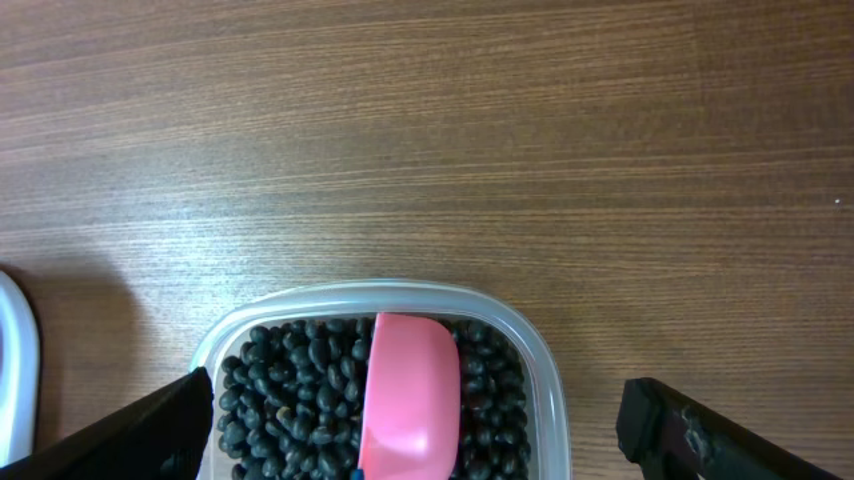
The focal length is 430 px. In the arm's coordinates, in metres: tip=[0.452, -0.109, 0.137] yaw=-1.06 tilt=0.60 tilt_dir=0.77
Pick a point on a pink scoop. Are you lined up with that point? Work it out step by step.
Pink scoop: pixel (410, 420)
Going straight down, the gripper lands at: (456, 358)
Gap right in the picture ≈ -0.016 m
Gap up in the picture ≈ -0.020 m
Picture right, in the arm's axes = (cos(yaw), sin(yaw)) = (cos(-1.06), sin(-1.06)) = (0.489, -0.872)
Picture up, in the arm's axes = (-sin(yaw), cos(yaw)) = (0.872, 0.489)
Move = gap right × picture right + gap up × picture up = -0.016 × (0.489, -0.872) + (-0.020) × (0.872, 0.489) = (-0.025, 0.004) m
Goal = tip + move = (0.452, -0.109) + (-0.025, 0.004) = (0.427, -0.105) m
Distance to move = √((-0.025)² + 0.004²) = 0.025 m
Lined up (within 0.02 m)? 0.025 ≥ 0.02, so no
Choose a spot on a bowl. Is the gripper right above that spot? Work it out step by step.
Bowl: pixel (360, 298)
Going straight down, the gripper lands at: (456, 358)
Gap right in the picture ≈ -0.041 m
Gap up in the picture ≈ 0.023 m
Picture right, in the arm's axes = (cos(yaw), sin(yaw)) = (cos(-1.06), sin(-1.06)) = (0.489, -0.872)
Picture up, in the arm's axes = (-sin(yaw), cos(yaw)) = (0.872, 0.489)
Move = gap right × picture right + gap up × picture up = -0.041 × (0.489, -0.872) + 0.023 × (0.872, 0.489) = (0.000, 0.047) m
Goal = tip + move = (0.452, -0.109) + (0.000, 0.047) = (0.452, -0.062) m
Distance to move = √(0.000² + 0.047²) = 0.047 m
Lined up (within 0.02 m)? 0.047 ≥ 0.02, so no
